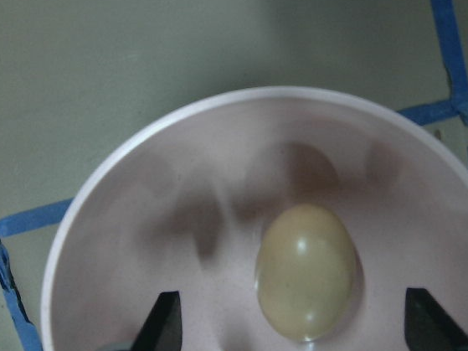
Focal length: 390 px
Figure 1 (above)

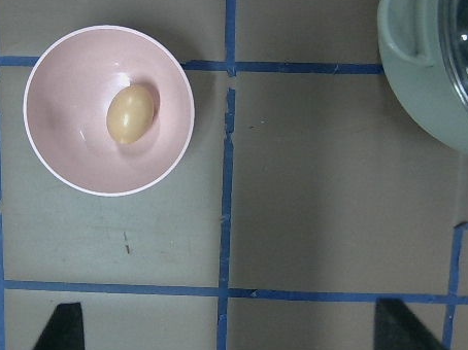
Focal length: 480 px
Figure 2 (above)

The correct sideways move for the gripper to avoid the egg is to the right.
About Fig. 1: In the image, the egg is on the right.
